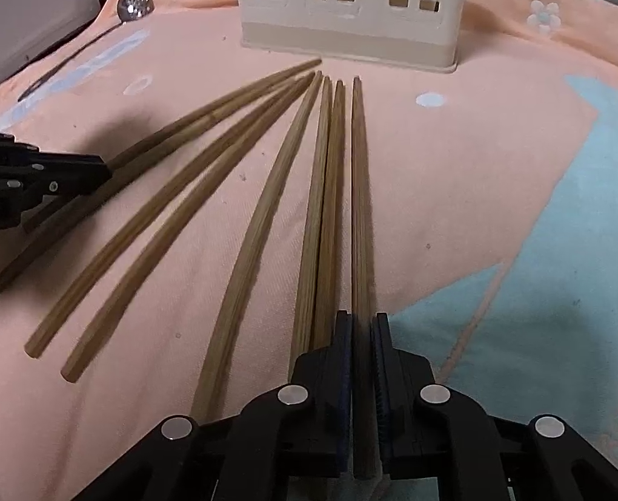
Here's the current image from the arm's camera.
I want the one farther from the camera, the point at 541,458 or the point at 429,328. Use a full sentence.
Between the point at 541,458 and the point at 429,328, the object deeper in the scene is the point at 429,328.
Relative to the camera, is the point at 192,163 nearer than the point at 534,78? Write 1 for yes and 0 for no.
1
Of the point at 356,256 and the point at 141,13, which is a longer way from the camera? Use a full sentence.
Measured from the camera, the farther of the point at 356,256 and the point at 141,13 is the point at 141,13.
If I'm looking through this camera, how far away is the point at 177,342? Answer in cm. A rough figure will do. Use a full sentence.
In this image, the depth of the point at 177,342 is roughly 14 cm.
